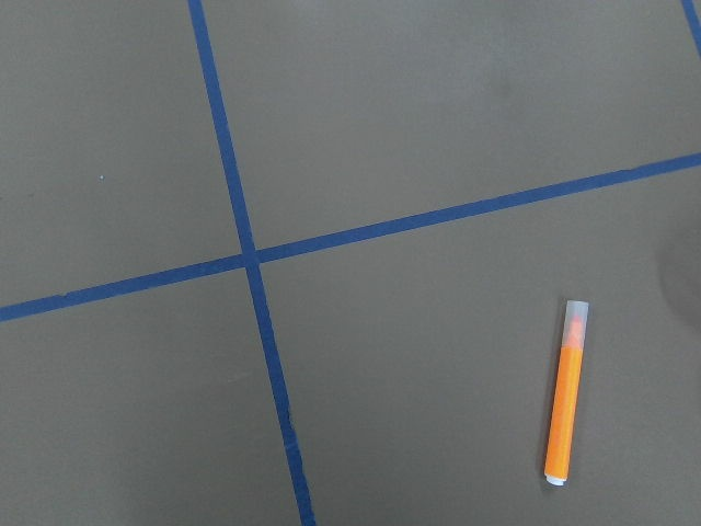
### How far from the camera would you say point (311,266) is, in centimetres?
It's 38 cm away.

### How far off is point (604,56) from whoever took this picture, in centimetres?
42 cm.

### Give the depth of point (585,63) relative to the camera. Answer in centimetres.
Point (585,63) sits about 41 cm away.

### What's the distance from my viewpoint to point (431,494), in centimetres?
37 cm or so.

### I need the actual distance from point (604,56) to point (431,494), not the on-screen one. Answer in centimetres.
My estimate is 37 cm.

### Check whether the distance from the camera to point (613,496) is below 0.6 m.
yes

